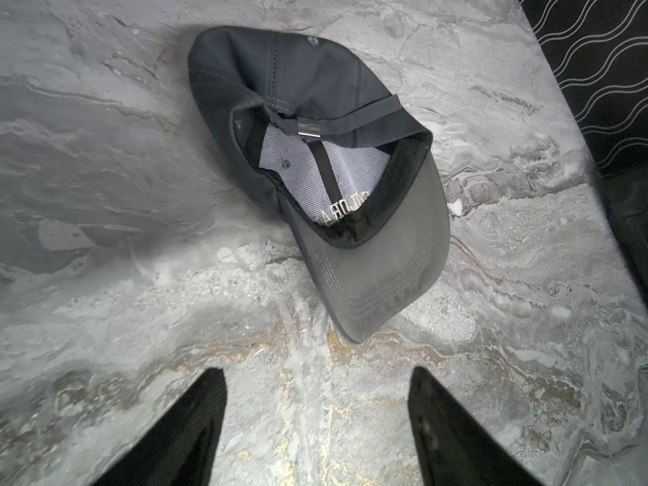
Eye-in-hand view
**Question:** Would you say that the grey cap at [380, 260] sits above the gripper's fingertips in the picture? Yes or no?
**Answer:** Yes.

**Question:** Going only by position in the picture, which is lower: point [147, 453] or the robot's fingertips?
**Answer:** Point [147, 453].

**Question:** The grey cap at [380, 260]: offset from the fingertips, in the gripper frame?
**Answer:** Right 5.5 cm, down 4.1 cm, forward 13.8 cm.

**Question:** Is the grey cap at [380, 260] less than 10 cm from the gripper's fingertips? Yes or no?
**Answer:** No.

